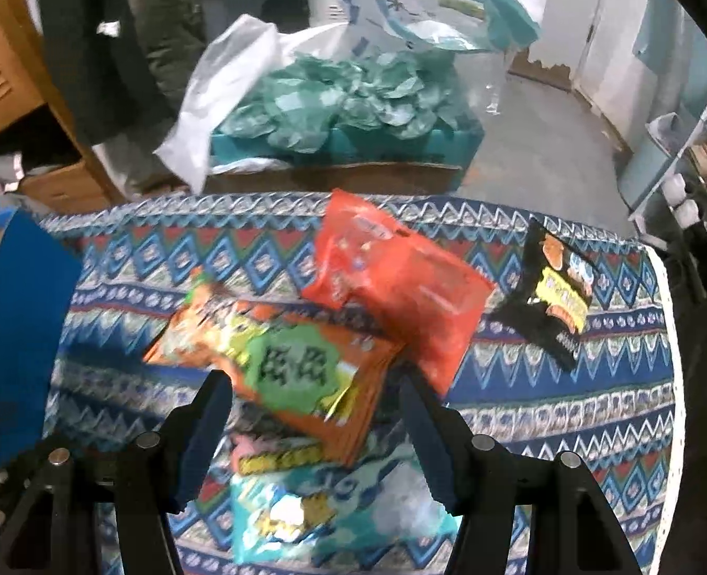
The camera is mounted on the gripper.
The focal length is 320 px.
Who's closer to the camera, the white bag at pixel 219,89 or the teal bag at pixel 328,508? The teal bag.
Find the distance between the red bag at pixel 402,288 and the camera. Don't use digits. Nine inches.
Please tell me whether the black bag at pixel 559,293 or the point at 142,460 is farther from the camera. The black bag at pixel 559,293.
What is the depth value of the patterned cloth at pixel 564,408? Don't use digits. Nine inches.
